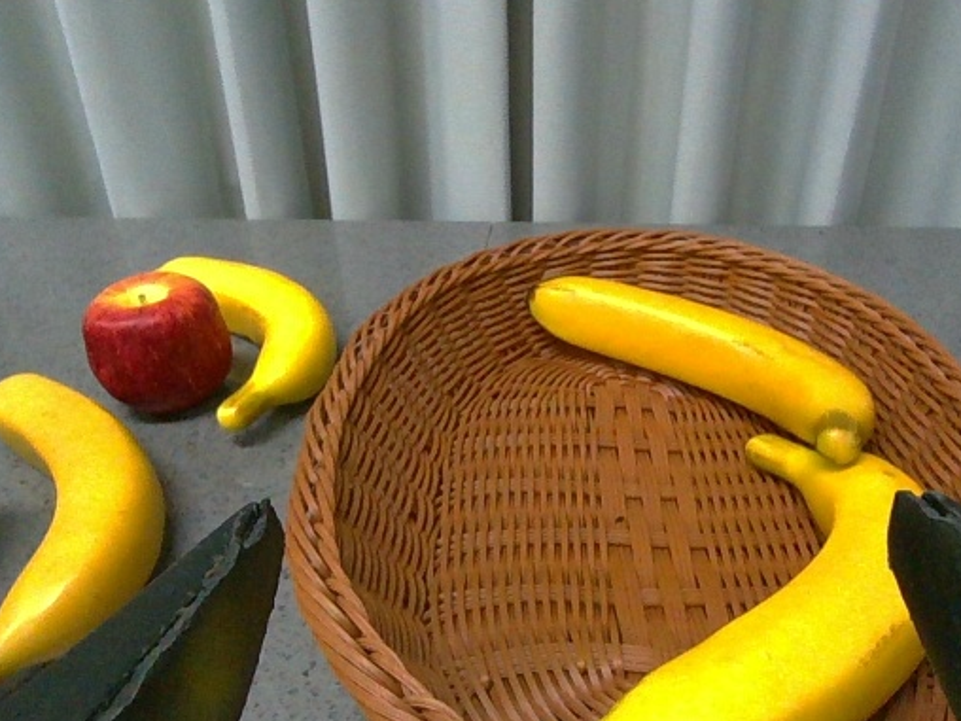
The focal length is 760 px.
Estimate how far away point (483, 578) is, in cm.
27.8
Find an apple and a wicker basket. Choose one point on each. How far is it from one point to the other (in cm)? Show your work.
Apple: pixel (157, 341), depth: about 36.1 cm
Wicker basket: pixel (528, 517), depth: about 30.7 cm
Offset in the image plane: about 19.0 cm
Depth offset = 36.1 - 30.7 = 5.4 cm
Total distance = sqrt(offset in the image plane^2 + depth offset^2) = sqrt(19.0^2 + 5.4^2) = 19.8 cm
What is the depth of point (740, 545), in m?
0.294
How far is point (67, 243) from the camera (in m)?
0.601
